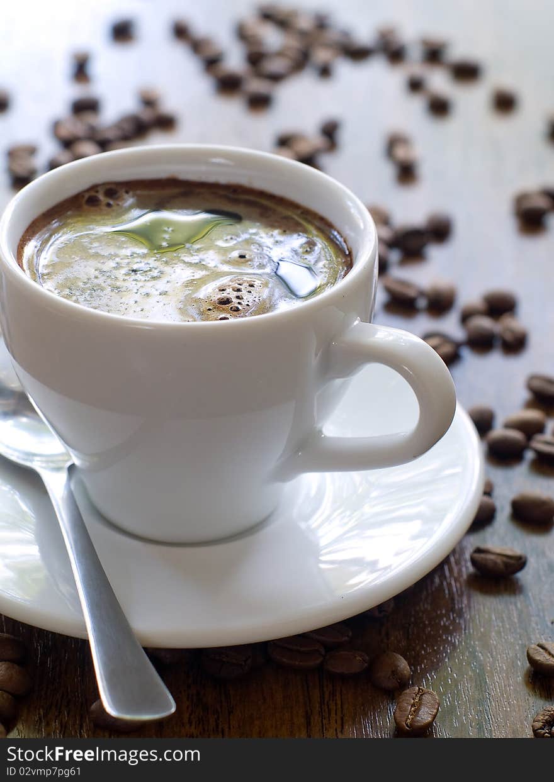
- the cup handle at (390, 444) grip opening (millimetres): 25
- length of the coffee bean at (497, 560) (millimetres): 12
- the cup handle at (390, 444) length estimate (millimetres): 37
